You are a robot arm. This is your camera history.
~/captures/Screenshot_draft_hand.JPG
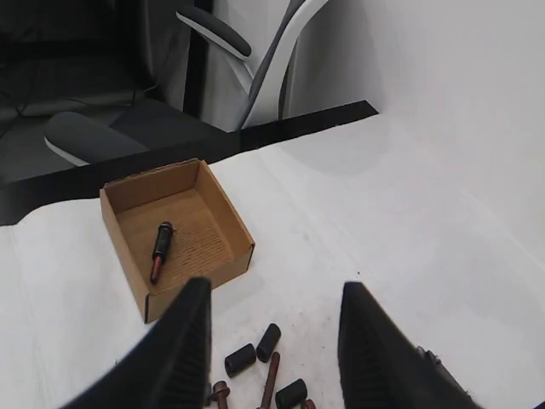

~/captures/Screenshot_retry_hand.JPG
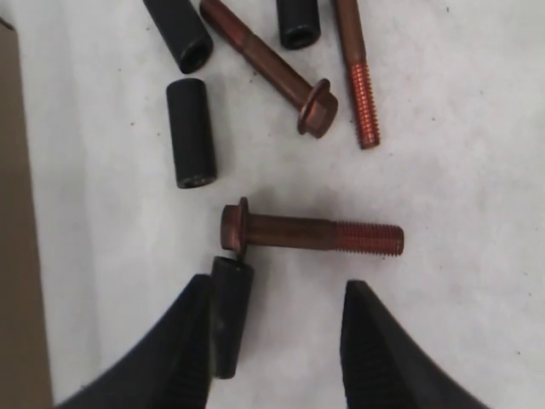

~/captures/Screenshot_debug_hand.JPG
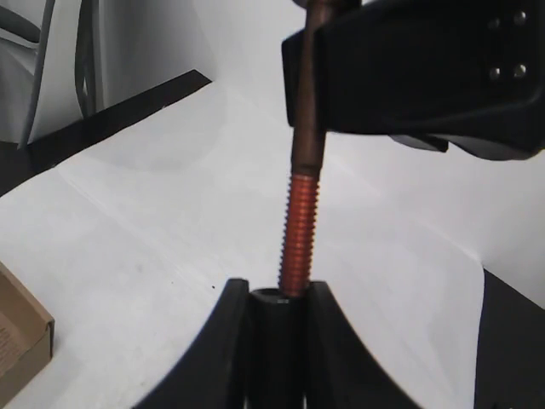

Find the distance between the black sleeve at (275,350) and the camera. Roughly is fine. Roughly 99 millimetres
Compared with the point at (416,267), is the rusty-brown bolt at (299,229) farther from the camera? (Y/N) N
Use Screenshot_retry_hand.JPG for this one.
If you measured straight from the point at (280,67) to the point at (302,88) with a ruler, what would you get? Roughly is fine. Roughly 12 millimetres
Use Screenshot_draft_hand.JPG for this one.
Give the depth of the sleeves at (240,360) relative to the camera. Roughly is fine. Roughly 378 millimetres
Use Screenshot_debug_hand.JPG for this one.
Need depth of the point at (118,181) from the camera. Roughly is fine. Roughly 498 millimetres
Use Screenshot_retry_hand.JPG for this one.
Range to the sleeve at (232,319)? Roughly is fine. Roughly 155 millimetres
